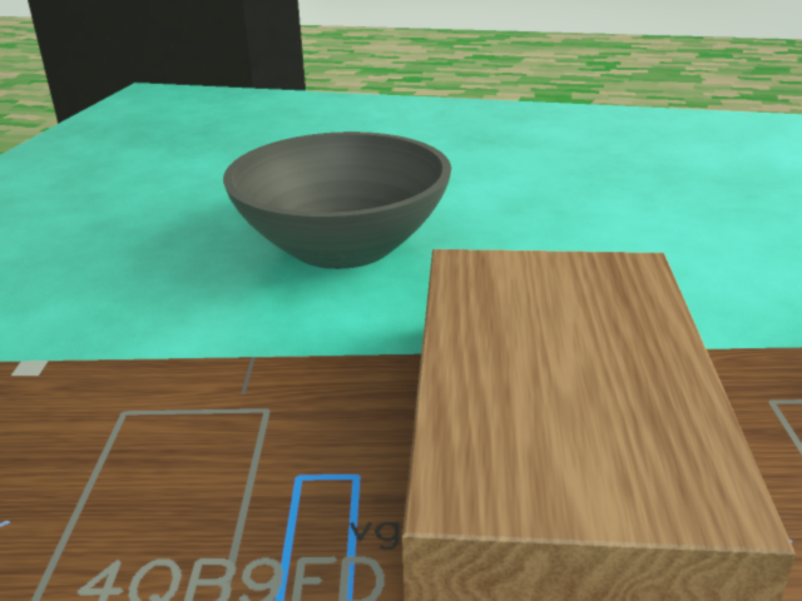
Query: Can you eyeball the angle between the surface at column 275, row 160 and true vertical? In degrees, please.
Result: 22°
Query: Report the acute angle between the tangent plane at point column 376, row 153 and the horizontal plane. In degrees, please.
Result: 66°
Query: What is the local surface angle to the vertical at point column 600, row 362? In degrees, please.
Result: 90°
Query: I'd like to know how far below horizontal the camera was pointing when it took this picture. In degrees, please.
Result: 31°
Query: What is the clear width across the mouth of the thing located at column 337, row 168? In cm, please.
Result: 10.5 cm
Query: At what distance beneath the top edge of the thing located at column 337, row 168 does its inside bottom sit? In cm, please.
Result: 3.9 cm
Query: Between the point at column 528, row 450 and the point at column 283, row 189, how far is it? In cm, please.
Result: 25.8 cm
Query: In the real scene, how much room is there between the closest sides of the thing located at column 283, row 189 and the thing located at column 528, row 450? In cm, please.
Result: 3.9 cm
